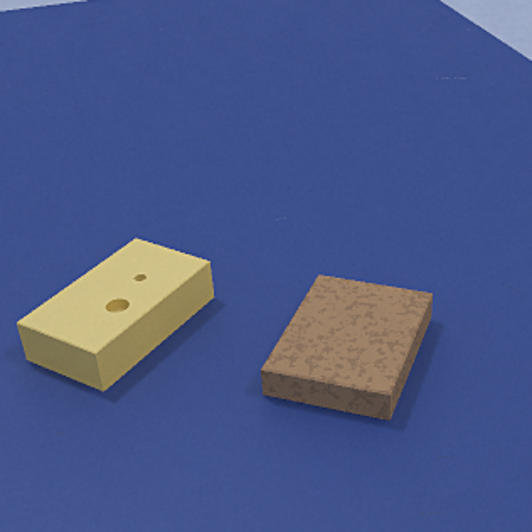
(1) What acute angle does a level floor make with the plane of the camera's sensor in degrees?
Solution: 57
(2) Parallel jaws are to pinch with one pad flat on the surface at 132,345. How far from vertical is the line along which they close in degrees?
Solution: 90
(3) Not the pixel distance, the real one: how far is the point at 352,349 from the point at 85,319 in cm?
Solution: 10.4
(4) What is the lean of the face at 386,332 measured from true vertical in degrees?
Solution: 90
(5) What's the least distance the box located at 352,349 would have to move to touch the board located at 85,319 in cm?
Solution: 4.4
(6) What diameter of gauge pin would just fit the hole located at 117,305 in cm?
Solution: 0.9
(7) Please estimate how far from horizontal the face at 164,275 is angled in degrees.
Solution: 0
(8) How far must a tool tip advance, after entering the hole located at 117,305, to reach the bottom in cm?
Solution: 0.4
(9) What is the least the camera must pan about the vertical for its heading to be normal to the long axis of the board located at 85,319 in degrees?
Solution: 57
